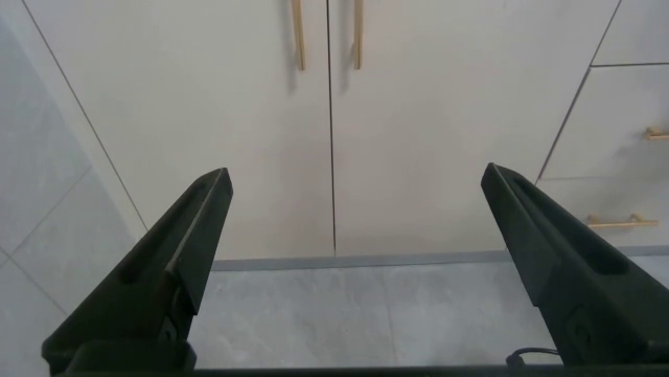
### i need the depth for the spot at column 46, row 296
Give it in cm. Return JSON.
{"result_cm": 51.8}

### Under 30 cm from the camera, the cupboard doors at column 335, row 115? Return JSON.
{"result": false}

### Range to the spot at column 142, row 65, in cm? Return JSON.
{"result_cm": 50.2}

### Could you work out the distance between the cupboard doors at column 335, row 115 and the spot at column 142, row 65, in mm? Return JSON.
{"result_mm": 303}

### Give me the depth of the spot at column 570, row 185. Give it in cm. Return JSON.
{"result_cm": 67.9}

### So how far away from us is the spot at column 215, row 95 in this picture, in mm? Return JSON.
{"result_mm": 539}

